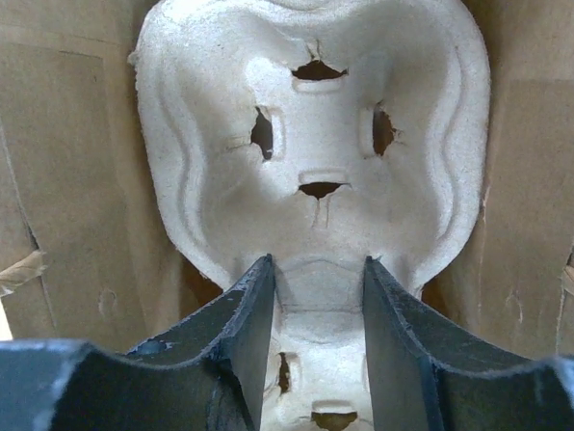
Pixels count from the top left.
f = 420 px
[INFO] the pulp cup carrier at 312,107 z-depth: 14 cm.
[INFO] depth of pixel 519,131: 11 cm.
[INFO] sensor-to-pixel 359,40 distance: 12 cm.
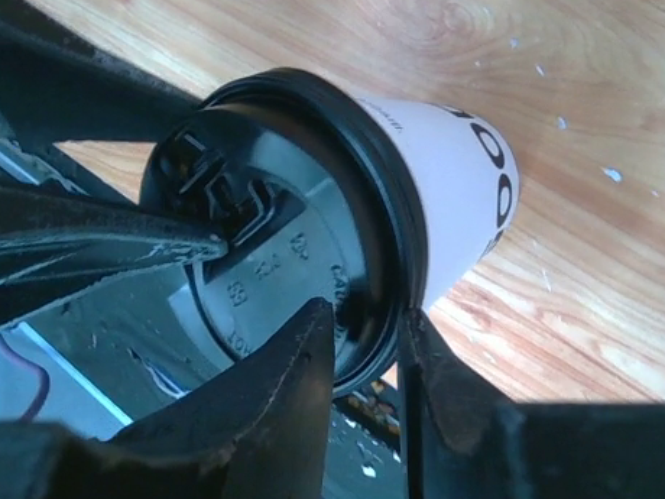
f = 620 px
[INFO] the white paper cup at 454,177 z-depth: 18 cm.
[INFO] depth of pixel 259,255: 16 cm.
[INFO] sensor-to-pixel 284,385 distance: 10 cm.
